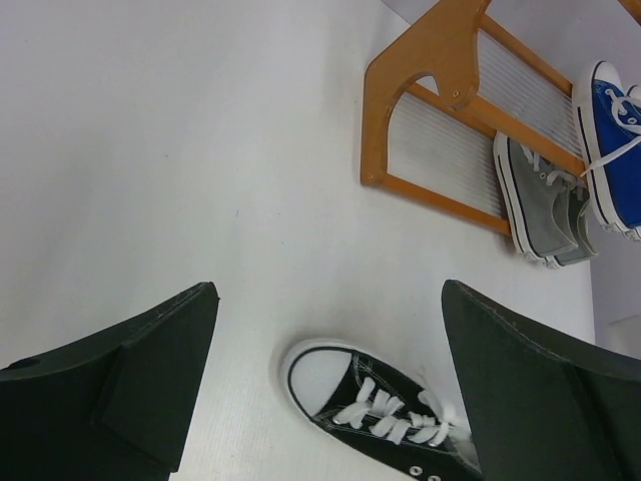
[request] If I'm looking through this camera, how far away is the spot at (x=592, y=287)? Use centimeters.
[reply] 80 centimeters
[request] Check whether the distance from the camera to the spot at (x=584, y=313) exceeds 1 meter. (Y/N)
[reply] N
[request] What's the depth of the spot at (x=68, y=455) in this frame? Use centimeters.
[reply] 7 centimeters
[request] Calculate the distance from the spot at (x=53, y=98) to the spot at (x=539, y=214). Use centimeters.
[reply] 63 centimeters
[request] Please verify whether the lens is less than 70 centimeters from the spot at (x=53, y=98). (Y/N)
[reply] Y
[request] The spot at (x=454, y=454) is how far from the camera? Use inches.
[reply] 14 inches
